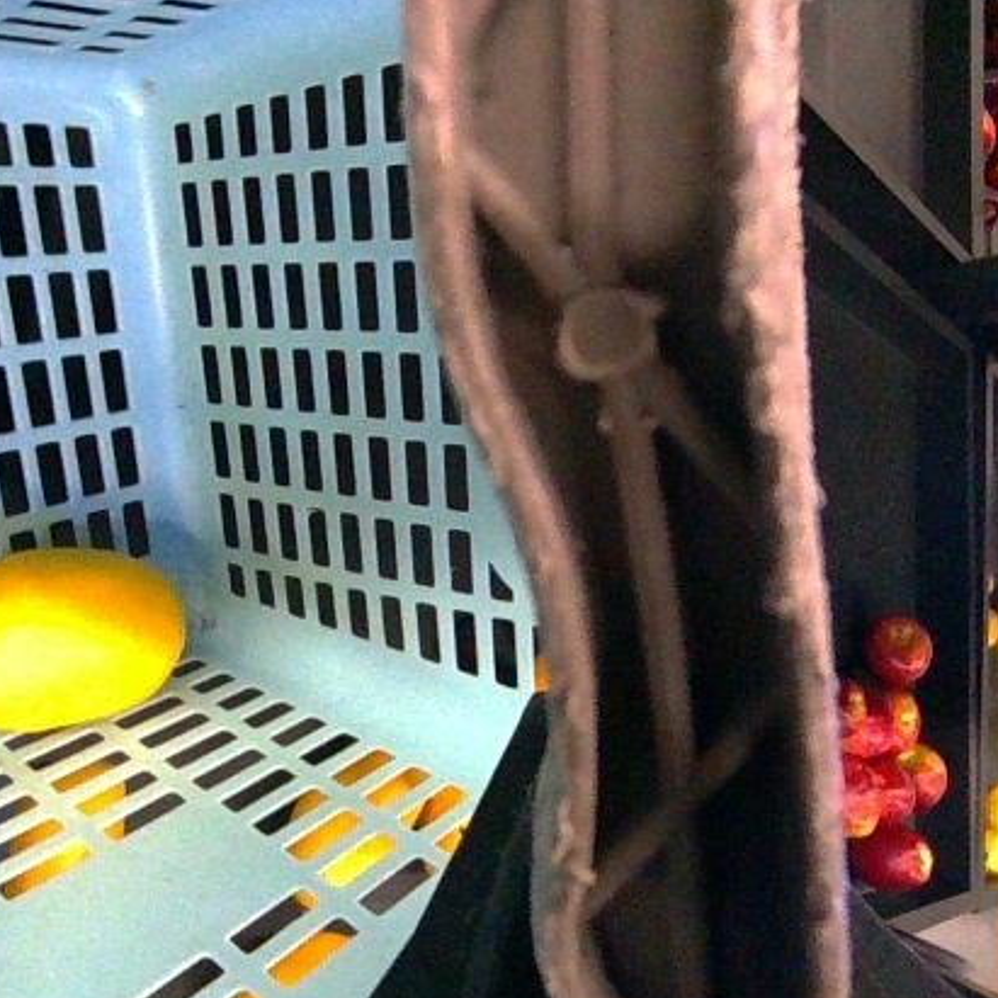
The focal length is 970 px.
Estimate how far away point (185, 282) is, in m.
0.323
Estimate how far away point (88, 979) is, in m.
0.223
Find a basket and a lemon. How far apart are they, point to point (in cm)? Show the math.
Basket: at (346, 333), depth ≈ 28.4 cm
Lemon: at (54, 634), depth ≈ 28.1 cm
Difference in the image plane ≈ 12.2 cm
Depth difference = 28.4 - 28.1 = 0.3 cm
Straight-line distance = √(difference in the image plane² + depth difference²) = √(12.2² + 0.3²) = 12.2 cm
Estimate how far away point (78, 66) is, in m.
0.294
